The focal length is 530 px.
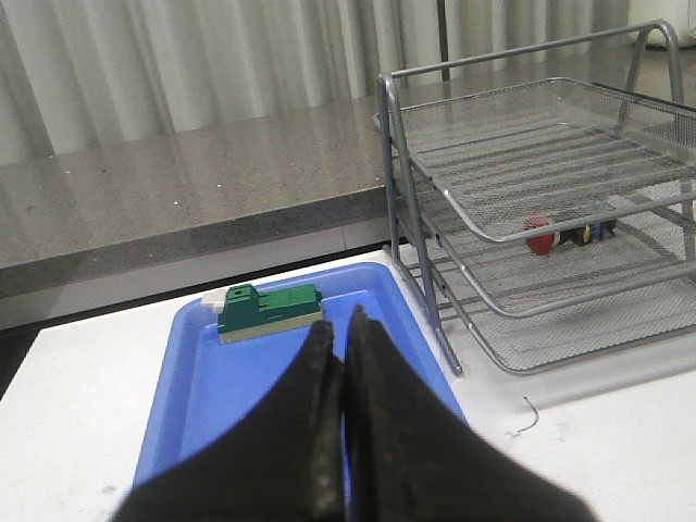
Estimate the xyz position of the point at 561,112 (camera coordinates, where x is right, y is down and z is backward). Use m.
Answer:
(0.264, -0.154, -0.666)

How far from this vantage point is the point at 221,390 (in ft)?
1.75

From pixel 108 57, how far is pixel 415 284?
929 millimetres

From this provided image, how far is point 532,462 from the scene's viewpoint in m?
0.41

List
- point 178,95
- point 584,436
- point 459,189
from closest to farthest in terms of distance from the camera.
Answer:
point 584,436 → point 459,189 → point 178,95

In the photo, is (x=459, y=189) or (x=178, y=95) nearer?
(x=459, y=189)

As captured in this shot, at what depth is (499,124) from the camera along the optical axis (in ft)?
2.19

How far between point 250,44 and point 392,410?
1246mm

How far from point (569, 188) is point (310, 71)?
0.92 meters

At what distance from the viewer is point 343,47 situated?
126.9 centimetres

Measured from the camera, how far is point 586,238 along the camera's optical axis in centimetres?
48.6

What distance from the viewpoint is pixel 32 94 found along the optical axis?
1182 millimetres

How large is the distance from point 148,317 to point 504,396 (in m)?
0.45

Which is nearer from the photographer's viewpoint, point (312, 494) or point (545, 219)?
point (312, 494)

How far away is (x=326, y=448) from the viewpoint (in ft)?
0.24

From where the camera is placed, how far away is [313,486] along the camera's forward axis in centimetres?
6.2

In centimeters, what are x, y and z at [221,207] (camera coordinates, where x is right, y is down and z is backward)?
(-17.9, -4.2, -75.0)

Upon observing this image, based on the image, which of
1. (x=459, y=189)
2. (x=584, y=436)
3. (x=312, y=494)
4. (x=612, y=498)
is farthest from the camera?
(x=459, y=189)

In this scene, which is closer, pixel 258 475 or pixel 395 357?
pixel 258 475

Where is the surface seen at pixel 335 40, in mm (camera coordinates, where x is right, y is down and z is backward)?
(-32, -466, -1273)

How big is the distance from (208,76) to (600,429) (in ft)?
3.67

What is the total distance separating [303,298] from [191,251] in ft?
0.65

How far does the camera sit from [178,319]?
61.4 centimetres
